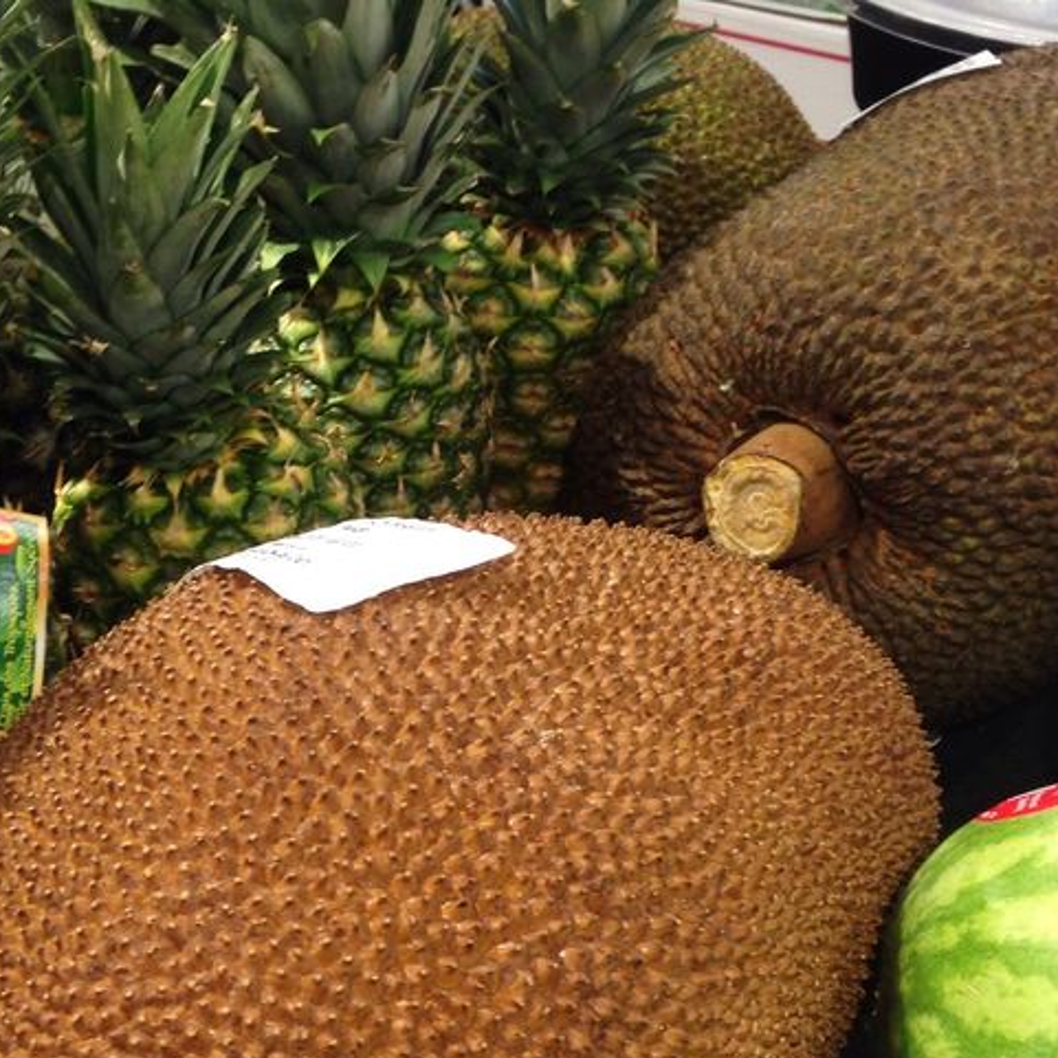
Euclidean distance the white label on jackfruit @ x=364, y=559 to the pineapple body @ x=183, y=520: 12.4 centimetres.
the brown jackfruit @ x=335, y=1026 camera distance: 76.4 centimetres.
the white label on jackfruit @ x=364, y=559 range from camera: 90.0 centimetres.
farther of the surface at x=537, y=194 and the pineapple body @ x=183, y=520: The surface at x=537, y=194.
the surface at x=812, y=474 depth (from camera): 110.6 centimetres.
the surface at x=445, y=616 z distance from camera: 86.8 centimetres.
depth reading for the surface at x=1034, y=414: 107.2 centimetres.
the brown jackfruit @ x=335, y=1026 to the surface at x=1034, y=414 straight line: 48.4 centimetres.
